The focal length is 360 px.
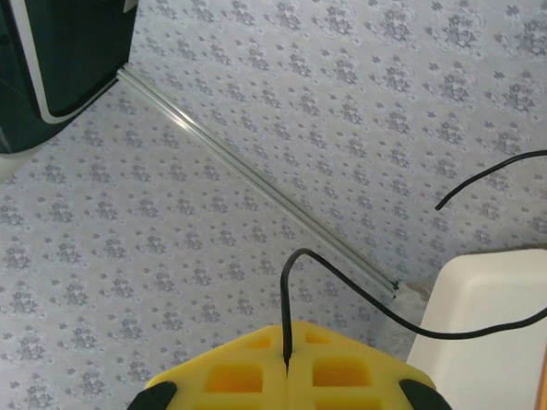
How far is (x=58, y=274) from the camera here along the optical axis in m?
0.725

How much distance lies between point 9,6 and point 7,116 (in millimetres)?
992

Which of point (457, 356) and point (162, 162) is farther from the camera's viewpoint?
point (162, 162)

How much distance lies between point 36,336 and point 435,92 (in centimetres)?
82.7

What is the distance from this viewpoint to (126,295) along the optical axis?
0.771 m

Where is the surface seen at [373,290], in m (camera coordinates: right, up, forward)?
(0.298, -0.256, 1.067)

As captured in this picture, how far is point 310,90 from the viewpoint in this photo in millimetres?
670

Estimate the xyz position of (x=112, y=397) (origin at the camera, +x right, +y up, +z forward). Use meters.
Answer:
(-0.315, -0.379, 0.710)

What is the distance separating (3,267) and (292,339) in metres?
0.801

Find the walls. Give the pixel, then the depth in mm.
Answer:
[309,93], 677 mm

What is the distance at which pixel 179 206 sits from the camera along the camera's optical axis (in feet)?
2.867

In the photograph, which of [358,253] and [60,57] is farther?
[60,57]

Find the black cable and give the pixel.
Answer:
(284, 314)

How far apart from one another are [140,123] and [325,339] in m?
0.901

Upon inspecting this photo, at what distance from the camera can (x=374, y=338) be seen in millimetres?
1008

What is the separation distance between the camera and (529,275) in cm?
69.4

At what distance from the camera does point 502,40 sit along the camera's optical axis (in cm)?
45.0

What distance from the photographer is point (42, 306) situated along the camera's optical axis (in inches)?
27.54

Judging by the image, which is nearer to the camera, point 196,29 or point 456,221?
point 196,29
